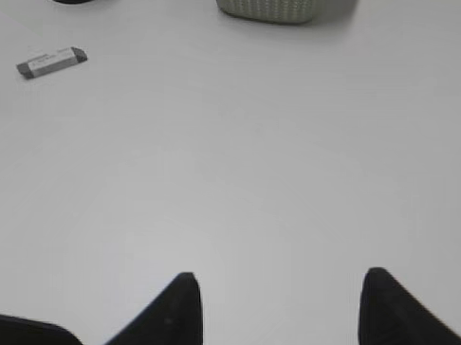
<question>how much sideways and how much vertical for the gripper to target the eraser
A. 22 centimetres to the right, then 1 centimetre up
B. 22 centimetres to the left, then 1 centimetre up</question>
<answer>B.</answer>
